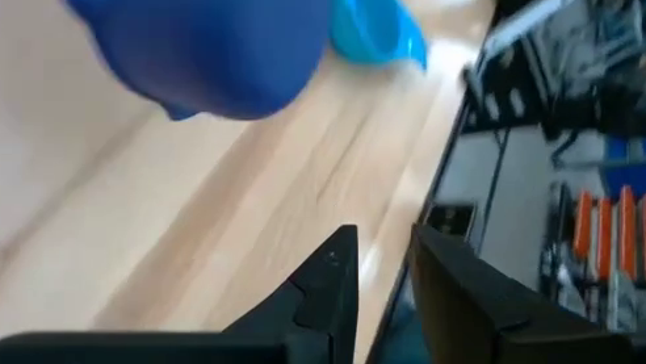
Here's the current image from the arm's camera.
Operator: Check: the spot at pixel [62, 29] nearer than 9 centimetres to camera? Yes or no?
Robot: no
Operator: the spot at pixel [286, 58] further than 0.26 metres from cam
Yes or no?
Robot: no
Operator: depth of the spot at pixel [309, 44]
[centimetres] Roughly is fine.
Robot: around 15 centimetres
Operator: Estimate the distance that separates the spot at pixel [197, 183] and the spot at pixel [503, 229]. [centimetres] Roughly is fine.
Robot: around 260 centimetres
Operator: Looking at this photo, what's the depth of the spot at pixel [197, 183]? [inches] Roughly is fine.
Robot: around 9 inches
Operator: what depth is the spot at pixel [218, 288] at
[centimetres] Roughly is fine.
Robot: around 23 centimetres
